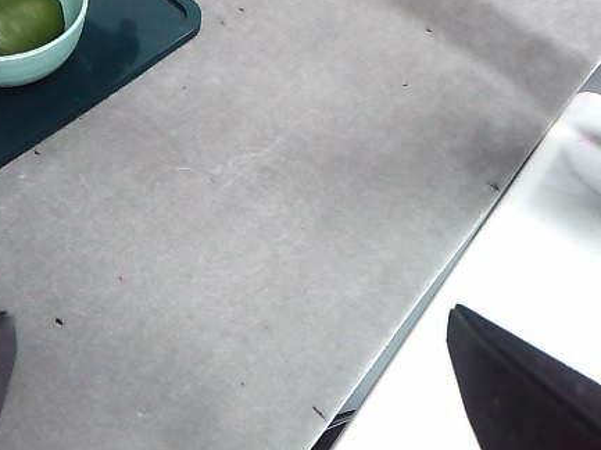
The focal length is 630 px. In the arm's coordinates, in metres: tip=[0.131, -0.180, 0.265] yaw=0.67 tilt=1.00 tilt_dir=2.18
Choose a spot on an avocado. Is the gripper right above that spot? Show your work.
Avocado: pixel (11, 18)
Going straight down, the gripper lands: below the picture
Offset right in the picture ≈ -0.133 m
Offset up in the picture ≈ 0.288 m
Picture right, in the arm's axes = (cos(yaw), sin(yaw)) = (cos(0.67), sin(0.67)) = (0.784, 0.621)
Picture up, in the arm's axes = (-sin(yaw), cos(yaw)) = (-0.621, 0.784)
Move = offset right * picture right + offset up * picture up = -0.133 * (0.784, 0.621) + 0.288 * (-0.621, 0.784) = (-0.283, 0.143) m
Target = tip + move = (0.131, -0.180) + (-0.283, 0.143) = (-0.152, -0.037) m
Distance to move = sqrt((-0.283)^2 + 0.143^2) = 0.317 m
Lined up (within 0.02 m)? 0.317 >= 0.02, so no
